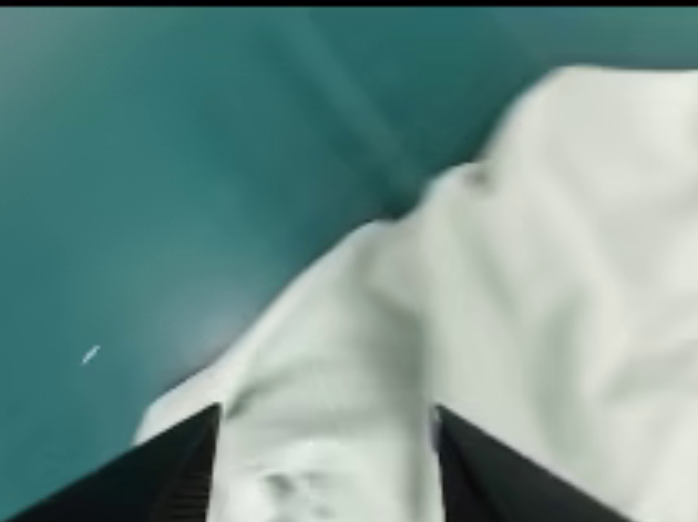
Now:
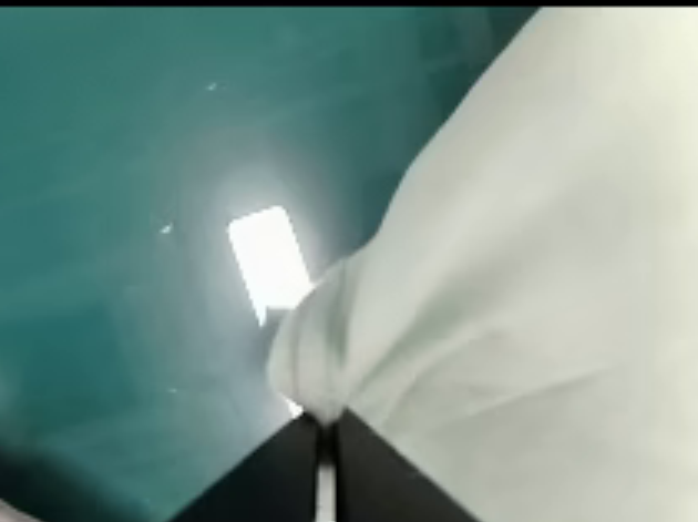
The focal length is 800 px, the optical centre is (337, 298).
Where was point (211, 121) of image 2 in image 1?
out of view
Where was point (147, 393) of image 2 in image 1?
out of view
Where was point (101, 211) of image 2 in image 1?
out of view
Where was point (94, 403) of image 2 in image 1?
out of view
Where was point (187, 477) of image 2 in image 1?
out of view
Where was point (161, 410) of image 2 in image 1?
out of view
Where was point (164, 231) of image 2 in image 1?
out of view
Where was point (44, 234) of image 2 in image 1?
out of view
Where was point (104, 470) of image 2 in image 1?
out of view
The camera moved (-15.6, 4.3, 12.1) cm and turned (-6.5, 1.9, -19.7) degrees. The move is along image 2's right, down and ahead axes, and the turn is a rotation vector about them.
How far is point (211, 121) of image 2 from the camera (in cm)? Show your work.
In image 1: out of view, so can't triangulate
Estimated depth ~ 26.9 cm
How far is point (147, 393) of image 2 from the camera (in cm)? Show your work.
In image 1: out of view, so can't triangulate
Estimated depth ~ 27.8 cm
